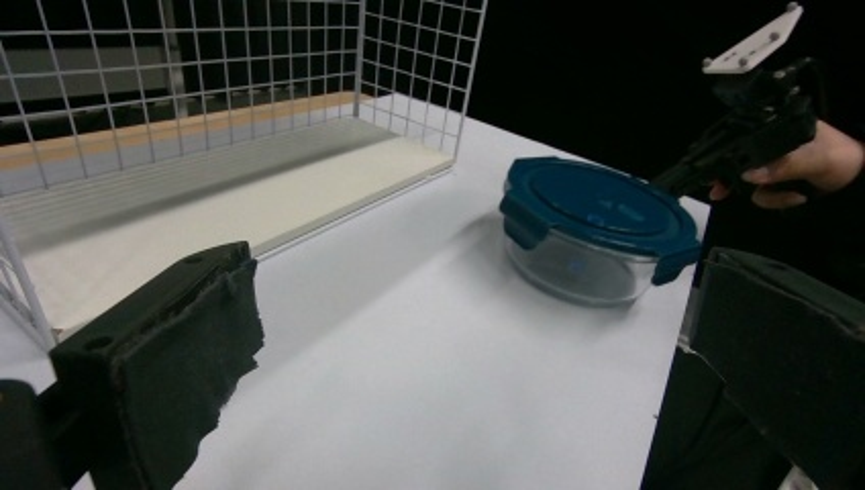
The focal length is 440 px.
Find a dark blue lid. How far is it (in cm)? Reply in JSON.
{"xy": [572, 197], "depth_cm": 35.4}
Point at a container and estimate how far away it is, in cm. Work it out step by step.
Location: (598, 229)
Opposite edges: (500, 204), (686, 266)
Apparent size = √((686 - 500)² + (266 - 204)²) = 196 px
Actual size ≈ 14.0 cm
Depth = focal length · actual size / apparent size = 440 · 14.0 / 196 = 31.4 cm
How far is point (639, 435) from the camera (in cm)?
24.2
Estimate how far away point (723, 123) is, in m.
0.403
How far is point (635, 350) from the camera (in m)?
0.303
